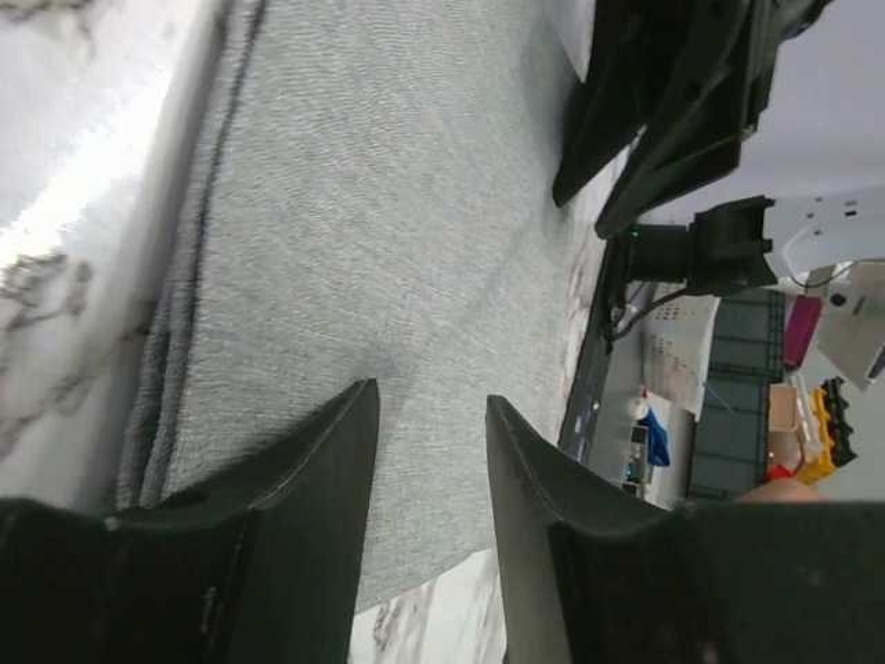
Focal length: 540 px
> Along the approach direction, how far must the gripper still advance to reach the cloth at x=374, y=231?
1.6 inches.
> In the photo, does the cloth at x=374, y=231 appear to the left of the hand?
Yes.
